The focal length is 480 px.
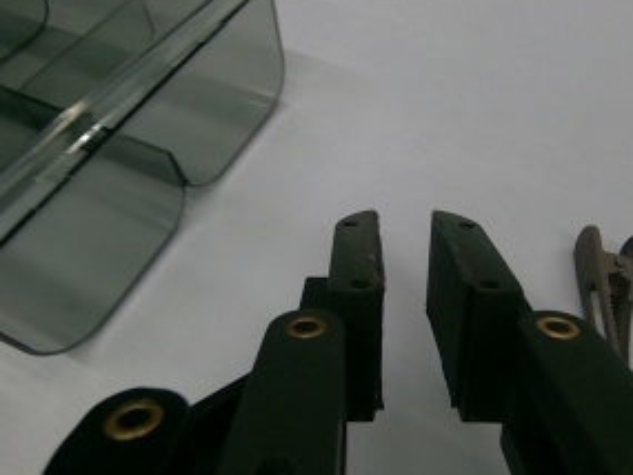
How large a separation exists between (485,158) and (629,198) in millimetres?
46

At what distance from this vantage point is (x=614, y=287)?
0.118 m

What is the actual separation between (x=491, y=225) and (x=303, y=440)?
10.9 cm

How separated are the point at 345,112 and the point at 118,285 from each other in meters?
0.095

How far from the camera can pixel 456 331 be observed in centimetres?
7.8

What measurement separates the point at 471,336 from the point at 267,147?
0.373ft

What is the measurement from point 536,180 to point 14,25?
21.3cm

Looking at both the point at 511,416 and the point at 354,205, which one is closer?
the point at 511,416

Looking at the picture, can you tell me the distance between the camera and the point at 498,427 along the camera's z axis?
0.113 meters

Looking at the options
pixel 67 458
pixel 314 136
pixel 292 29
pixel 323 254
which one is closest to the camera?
pixel 67 458

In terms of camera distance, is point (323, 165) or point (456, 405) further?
point (323, 165)

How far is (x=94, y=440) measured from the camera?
0.058m

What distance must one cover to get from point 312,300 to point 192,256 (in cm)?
7.0

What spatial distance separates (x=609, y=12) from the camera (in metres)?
0.191

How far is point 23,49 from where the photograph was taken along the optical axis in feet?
0.671

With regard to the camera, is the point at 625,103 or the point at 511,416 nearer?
the point at 511,416

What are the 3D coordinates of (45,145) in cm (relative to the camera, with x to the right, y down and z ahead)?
(-7.6, -2.6, 14.3)

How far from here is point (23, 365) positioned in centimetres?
13.6

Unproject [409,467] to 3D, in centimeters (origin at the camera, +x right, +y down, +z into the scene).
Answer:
(2.2, 5.4, 11.1)

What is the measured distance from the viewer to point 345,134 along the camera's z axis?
0.169 m

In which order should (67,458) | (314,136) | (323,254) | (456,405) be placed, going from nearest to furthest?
(67,458)
(456,405)
(323,254)
(314,136)

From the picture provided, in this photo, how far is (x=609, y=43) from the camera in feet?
0.595

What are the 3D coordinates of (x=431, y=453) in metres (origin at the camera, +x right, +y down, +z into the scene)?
(0.027, 0.051, 0.112)
